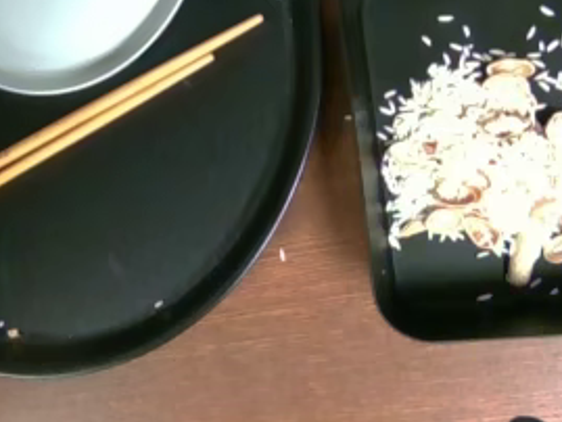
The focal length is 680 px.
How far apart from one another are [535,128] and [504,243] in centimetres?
5.7

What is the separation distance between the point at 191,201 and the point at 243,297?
2.39 inches

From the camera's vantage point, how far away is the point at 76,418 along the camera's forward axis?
40.2cm

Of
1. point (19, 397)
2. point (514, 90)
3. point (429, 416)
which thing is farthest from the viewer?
point (19, 397)

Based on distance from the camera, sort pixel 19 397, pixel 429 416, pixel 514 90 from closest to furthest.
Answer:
pixel 514 90, pixel 429 416, pixel 19 397

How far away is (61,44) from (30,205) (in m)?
0.098

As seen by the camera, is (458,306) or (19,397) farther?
(19,397)

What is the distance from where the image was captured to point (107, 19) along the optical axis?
0.374 metres

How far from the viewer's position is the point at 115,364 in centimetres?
38.1

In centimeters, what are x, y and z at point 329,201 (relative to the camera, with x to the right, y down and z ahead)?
(2.4, -0.5, 36.8)

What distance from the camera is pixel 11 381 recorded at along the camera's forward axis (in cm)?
40.7

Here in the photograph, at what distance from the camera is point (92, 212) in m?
0.386

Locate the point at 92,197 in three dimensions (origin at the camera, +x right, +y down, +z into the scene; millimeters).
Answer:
(-110, -8, 385)

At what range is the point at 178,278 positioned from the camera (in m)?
0.383

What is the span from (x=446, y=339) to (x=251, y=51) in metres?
0.175

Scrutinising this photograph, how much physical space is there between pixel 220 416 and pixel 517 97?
0.754 ft

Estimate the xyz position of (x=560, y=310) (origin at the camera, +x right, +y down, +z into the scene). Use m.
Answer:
(0.131, 0.047, 0.350)

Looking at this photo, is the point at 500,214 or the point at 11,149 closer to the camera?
the point at 500,214

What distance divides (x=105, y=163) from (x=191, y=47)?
8.3 cm

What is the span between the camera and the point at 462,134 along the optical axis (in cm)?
35.1

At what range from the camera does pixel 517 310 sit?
35.2 cm

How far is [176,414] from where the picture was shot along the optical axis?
1.285 feet
